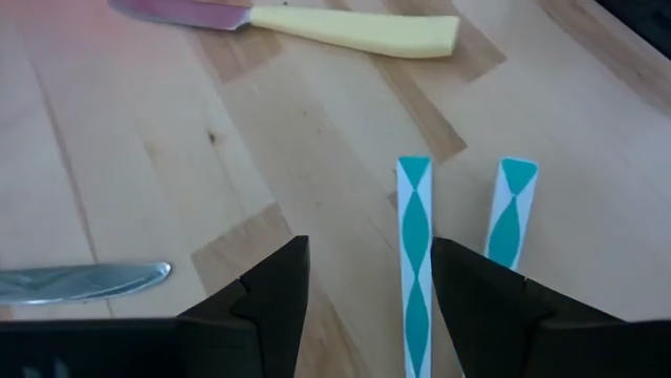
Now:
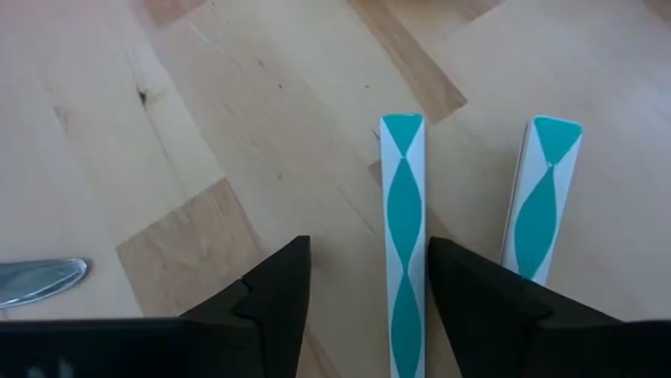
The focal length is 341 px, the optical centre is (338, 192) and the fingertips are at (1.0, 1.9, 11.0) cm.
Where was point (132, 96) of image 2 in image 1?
[204, 137]
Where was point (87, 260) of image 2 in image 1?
[170, 263]
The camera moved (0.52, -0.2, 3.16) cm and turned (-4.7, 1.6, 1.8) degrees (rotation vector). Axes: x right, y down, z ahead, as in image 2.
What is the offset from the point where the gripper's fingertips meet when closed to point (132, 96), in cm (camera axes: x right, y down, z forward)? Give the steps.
Same point in image 1: (204, 137)
Lens distortion: small
Corrected for the turn = (204, 137) rotated by (4.7, -1.6, -1.8) degrees = (188, 112)
Disparity in x = 188 − 132 = 56 px
Pixels from centre = 188 − 338 = -150 px
Depth = (focal length × move right − pixels from centre × move ahead) ÷ disparity = (341 × 0.52 − (-150) × 3.16) ÷ 56 = (177.32 − (-474)) ÷ 56 = 651.32 ÷ 56 = 11.6 cm
Right of the camera = (x − centre x) × depth ÷ focal length = (132 − 338) × 11.6 ÷ 341 = -7.0 cm
Down from the camera = (y − centre y) × depth ÷ focal length = (96 − 192) × 11.6 ÷ 341 = -3.3 cm
From the fingertips = (right, down, depth) − fingertips = (-7.0, -3.3, 11.6) − (1.0, 1.9, 11.0) = (-8.0, -5.2, 0.6) cm
If I closed now, would that point be between the fingertips? no
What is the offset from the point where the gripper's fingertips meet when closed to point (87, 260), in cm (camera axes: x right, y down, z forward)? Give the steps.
Same point in image 1: (170, 263)
Lens distortion: small
Corrected for the turn = (170, 263) rotated by (4.7, -1.6, -1.8) degrees = (162, 240)
Disparity in x = 162 − 87 = 75 px
Pixels from centre = 162 − 338 = -176 px
Depth = (focal length × move right − pixels from centre × move ahead) ÷ disparity = (341 × 0.52 − (-176) × 3.16) ÷ 75 = (177.32 − (-556.16)) ÷ 75 = 733.48 ÷ 75 = 9.8 cm
Right of the camera = (x − centre x) × depth ÷ focal length = (87 − 338) × 9.8 ÷ 341 = -7.2 cm
Down from the camera = (y − centre y) × depth ÷ focal length = (260 − 192) × 9.8 ÷ 341 = 2.0 cm
From the fingertips = (right, down, depth) − fingertips = (-7.2, 2.0, 9.8) − (1.0, 1.9, 11.0) = (-8.2, 0.1, -1.2) cm
If I closed now, would that point be between the fingertips? no
